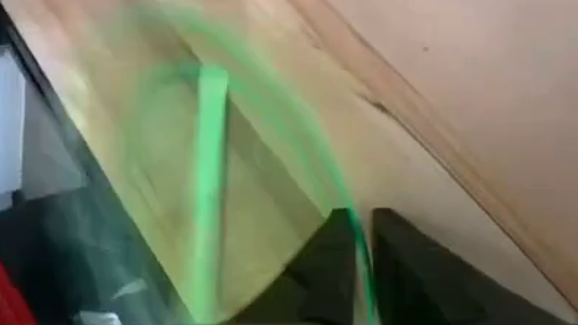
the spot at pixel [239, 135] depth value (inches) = 4.7
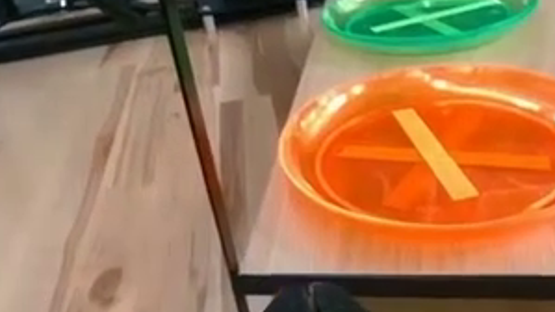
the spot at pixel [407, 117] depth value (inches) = 12.6
